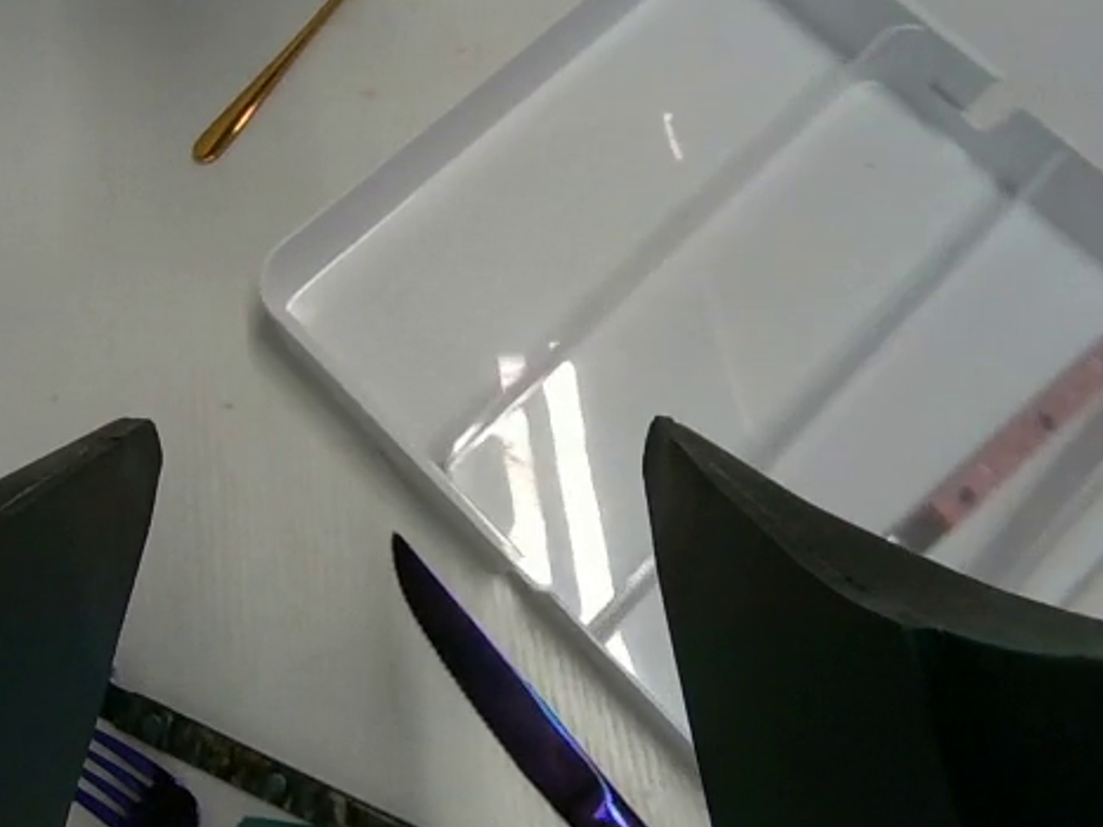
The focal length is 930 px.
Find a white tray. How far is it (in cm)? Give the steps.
Pixel: (728, 211)
Endpoints: (503, 72), (1044, 596)
Size in the image = √((1044 − 503)² + (596 − 72)²) = 753 px
Real size ≈ 28.1 cm
Depth = focal length × real size / size in the image = 930 × 28.1 / 753 = 34.7 cm
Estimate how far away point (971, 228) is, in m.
0.374
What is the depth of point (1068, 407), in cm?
34.7
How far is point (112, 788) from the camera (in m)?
0.304
